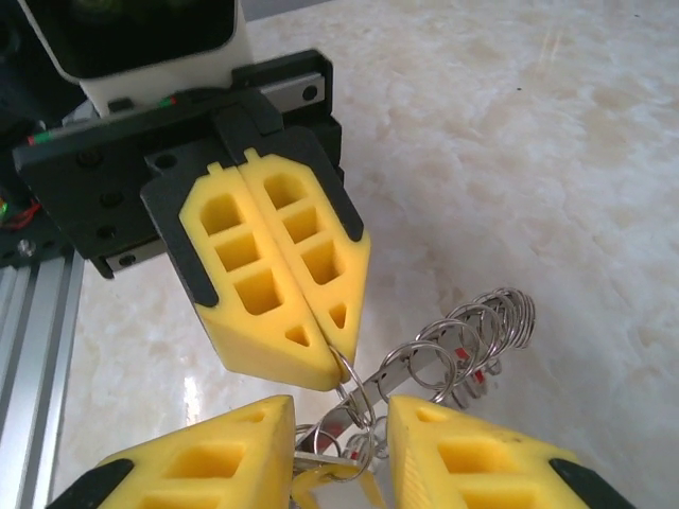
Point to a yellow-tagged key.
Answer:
[324,490]

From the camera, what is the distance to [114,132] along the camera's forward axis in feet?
0.380

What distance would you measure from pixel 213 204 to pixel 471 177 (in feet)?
0.944

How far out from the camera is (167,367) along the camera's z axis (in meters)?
0.287

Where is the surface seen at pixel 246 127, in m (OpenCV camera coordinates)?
(-0.027, -0.038, 0.122)

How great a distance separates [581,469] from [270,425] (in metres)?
0.051

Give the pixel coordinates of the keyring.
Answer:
(472, 334)

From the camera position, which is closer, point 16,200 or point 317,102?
point 317,102

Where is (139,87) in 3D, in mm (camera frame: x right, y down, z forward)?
(-63, -54, 131)

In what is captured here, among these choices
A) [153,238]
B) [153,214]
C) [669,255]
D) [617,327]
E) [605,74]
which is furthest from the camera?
[605,74]

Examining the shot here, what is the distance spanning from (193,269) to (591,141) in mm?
378

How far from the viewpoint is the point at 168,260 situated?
13.50 inches

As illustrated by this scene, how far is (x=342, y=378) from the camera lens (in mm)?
106

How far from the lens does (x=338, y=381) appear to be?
10.7 cm

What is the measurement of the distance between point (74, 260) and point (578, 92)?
492 mm

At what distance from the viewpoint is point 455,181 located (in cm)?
35.4

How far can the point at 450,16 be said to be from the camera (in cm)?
51.8

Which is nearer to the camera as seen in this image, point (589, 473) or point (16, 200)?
point (589, 473)

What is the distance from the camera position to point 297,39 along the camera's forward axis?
1.751 feet
